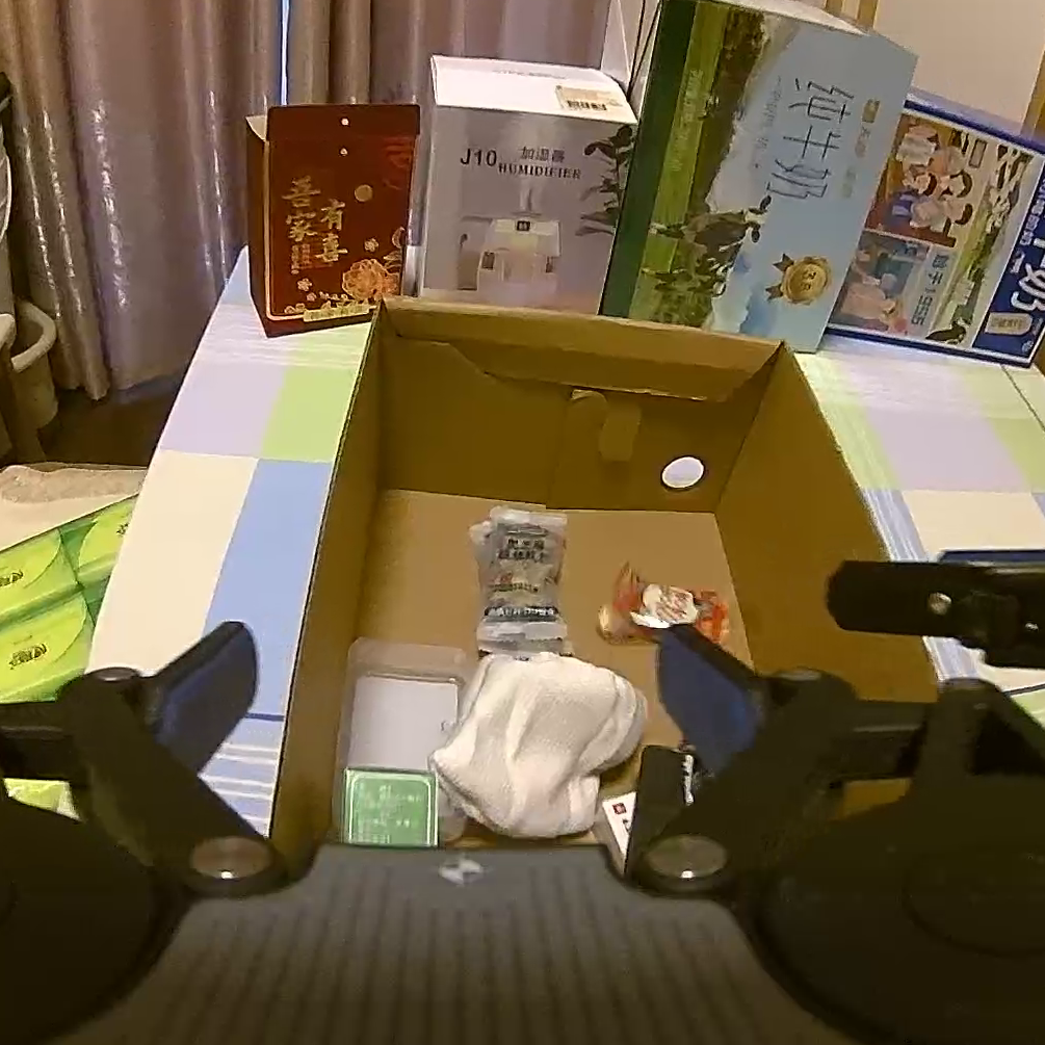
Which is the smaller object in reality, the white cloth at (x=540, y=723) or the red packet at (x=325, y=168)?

white cloth

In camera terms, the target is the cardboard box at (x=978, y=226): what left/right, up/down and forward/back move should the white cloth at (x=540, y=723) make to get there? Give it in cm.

right by 42.8, then up by 30.0, then forward by 27.2

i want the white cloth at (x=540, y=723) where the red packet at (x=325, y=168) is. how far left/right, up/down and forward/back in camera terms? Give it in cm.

left by 12.0, then up by 29.0, then forward by 20.5

